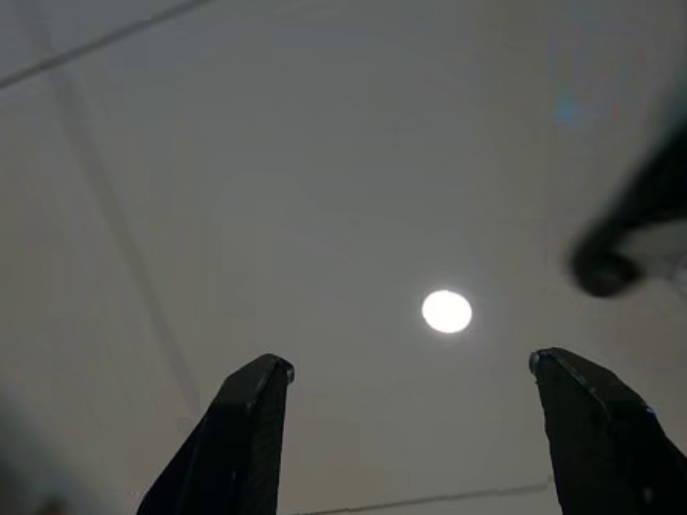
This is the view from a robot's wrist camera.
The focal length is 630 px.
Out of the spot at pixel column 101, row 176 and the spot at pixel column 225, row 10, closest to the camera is the spot at pixel column 225, row 10.
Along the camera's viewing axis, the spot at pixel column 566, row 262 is 59.2 cm out.
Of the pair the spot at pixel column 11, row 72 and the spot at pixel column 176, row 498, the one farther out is the spot at pixel column 11, row 72.
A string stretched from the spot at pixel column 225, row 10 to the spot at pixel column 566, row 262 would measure 40.8 cm.
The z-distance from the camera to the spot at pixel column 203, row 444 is 8.1 cm.
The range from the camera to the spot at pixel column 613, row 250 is 57.4 cm.
